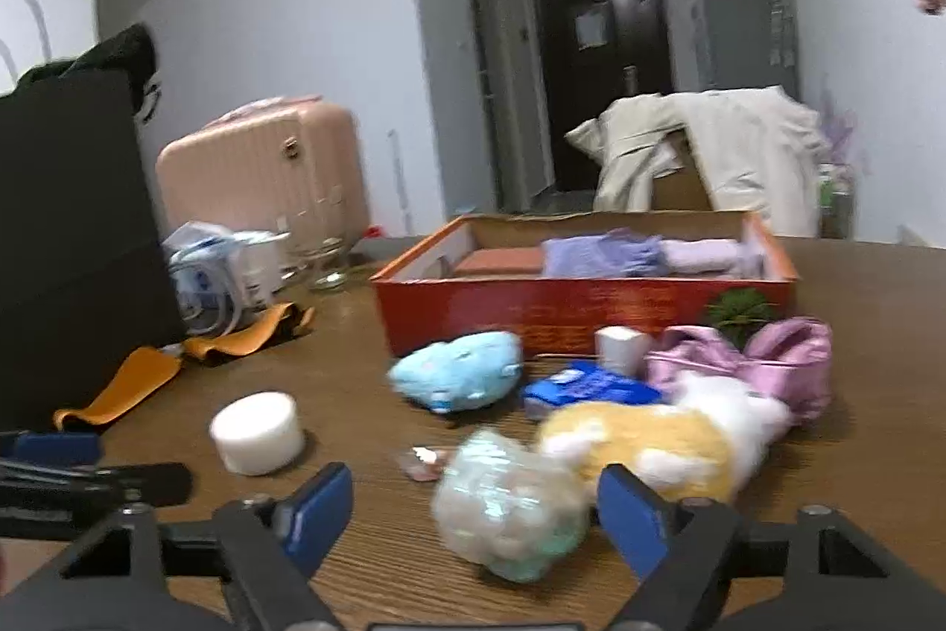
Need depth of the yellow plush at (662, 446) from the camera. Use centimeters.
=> Measured from the camera, the yellow plush at (662, 446) is 22.7 centimeters away.
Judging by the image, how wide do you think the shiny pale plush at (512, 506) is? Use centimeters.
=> The real-world width of the shiny pale plush at (512, 506) is close to 6.7 centimeters.
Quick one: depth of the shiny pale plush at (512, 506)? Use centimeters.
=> From the lens, the shiny pale plush at (512, 506) is about 21.8 centimeters away.
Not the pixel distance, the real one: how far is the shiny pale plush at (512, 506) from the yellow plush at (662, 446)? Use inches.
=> The direct distance between the shiny pale plush at (512, 506) and the yellow plush at (662, 446) works out to 2.8 inches.
